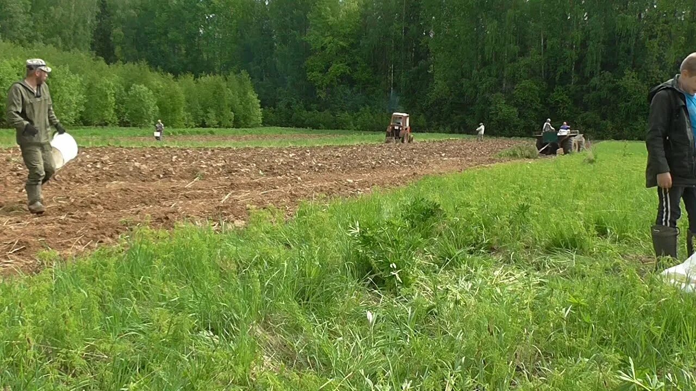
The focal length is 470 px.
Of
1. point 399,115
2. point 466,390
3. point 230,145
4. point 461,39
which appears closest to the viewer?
point 466,390

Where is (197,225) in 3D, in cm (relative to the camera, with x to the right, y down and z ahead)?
(-166, 33, 512)

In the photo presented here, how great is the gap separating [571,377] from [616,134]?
1834 inches

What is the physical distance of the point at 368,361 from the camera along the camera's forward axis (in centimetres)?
246

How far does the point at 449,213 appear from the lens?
17.0ft

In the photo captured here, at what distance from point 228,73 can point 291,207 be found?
69330mm

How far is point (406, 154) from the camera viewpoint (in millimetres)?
18125

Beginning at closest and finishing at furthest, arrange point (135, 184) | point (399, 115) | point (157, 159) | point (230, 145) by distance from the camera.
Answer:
point (135, 184) < point (157, 159) < point (230, 145) < point (399, 115)

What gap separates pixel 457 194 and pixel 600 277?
370cm

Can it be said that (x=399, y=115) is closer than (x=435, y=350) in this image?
No

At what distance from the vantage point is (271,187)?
8859 millimetres

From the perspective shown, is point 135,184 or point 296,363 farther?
point 135,184

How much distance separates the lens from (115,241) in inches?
189

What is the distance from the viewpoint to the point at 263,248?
12.4ft

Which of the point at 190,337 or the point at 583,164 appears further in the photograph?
the point at 583,164

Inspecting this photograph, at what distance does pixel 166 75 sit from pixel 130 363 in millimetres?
45480

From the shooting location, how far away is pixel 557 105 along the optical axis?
46094mm

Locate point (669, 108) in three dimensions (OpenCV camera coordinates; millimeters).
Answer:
(2608, -705, 3787)

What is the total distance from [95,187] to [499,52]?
48.7m

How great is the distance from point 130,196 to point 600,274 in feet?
22.4

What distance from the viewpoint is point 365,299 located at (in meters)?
3.32

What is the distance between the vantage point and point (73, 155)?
775 cm

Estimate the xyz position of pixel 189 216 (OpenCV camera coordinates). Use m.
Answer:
(-2.06, 0.27, 6.05)
